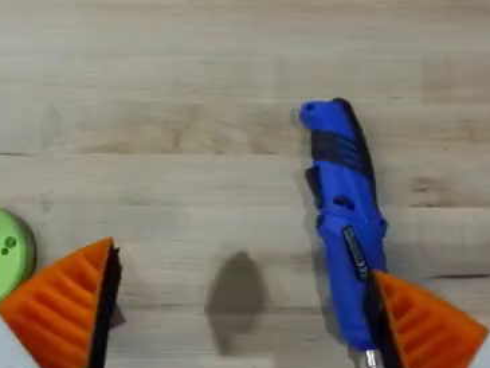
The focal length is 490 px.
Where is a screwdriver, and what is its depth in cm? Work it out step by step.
Position in the image: (344, 216)
Endpoints: (318, 233), (384, 220)
Size in the image = √((384 - 318)² + (233 - 220)²) = 67 px
Real size ≈ 5.4 cm
Distance from the camera = focal length × real size / size in the image = 490 × 5.4 / 67 = 39.5 cm
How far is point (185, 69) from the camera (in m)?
0.440
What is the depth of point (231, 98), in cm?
43.6
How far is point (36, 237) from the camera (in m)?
0.429
